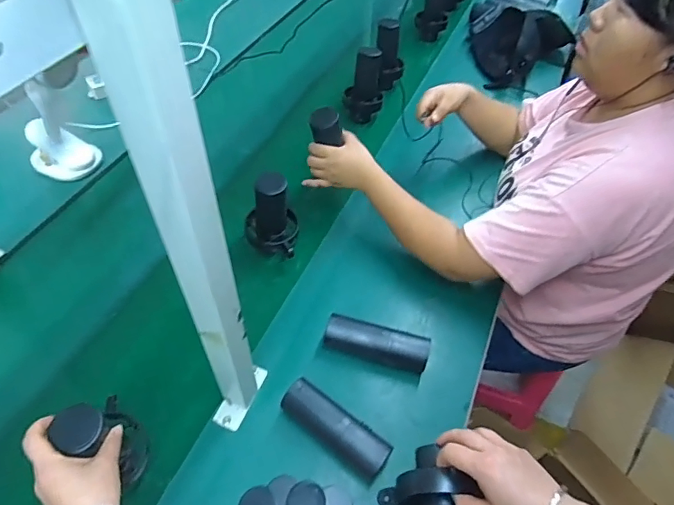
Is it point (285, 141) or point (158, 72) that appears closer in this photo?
point (158, 72)

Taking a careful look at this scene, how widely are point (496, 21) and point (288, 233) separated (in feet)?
3.232

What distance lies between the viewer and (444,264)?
788 millimetres

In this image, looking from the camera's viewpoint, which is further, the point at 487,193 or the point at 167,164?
the point at 487,193

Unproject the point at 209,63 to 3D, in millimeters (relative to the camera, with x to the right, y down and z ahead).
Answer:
(-339, -502, 1246)

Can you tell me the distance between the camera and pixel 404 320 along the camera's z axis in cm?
81.1

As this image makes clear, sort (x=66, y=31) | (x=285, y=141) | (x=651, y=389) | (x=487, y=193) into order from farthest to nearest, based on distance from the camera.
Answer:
(x=651, y=389) > (x=285, y=141) > (x=487, y=193) > (x=66, y=31)

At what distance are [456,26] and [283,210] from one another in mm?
986

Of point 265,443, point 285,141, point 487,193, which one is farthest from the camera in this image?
point 285,141

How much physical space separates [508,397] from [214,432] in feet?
3.281

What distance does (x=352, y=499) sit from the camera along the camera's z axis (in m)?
0.618

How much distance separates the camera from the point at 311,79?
1.313 meters

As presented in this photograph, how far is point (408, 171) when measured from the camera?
3.447 ft

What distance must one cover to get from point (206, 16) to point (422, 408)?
50.21 inches

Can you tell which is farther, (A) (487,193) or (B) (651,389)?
(B) (651,389)

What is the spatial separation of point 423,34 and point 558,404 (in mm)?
1187

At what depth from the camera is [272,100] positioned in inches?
48.09

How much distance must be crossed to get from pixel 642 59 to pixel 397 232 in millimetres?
417

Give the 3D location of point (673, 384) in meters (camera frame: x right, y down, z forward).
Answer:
(1.089, 0.427, 1.509)

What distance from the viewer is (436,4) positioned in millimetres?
1336

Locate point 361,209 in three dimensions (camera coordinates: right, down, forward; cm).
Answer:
(5.0, -8.9, 96.0)

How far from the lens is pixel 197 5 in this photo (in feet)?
4.638

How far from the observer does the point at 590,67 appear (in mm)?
677
